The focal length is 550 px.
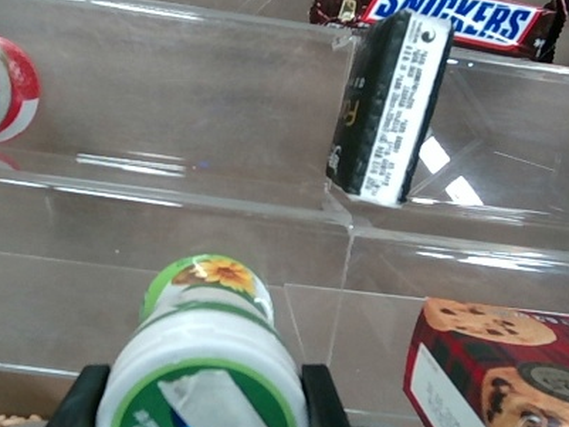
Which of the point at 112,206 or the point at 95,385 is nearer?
the point at 95,385

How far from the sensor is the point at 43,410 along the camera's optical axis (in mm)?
370

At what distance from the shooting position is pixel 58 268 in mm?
215

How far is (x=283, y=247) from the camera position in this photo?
8.46 inches

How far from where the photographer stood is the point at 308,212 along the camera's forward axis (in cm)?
21.7

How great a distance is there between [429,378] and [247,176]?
0.14 meters

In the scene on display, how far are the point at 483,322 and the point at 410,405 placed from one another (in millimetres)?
54

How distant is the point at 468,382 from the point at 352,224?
7.1 cm

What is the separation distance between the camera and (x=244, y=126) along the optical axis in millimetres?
282

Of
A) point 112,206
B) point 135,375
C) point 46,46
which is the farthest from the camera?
point 46,46

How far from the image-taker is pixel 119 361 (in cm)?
13.8

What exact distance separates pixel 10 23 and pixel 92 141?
0.07 meters

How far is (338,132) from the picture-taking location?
0.805ft

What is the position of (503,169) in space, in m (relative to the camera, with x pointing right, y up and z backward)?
(0.116, 0.024, -0.300)

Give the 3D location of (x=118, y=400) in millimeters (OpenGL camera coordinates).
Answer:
(-40, -45, -129)

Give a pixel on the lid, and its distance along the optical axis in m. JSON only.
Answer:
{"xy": [202, 422], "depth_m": 0.132}

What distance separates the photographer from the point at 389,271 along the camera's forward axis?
22.0 centimetres

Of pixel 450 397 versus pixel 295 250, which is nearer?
pixel 450 397
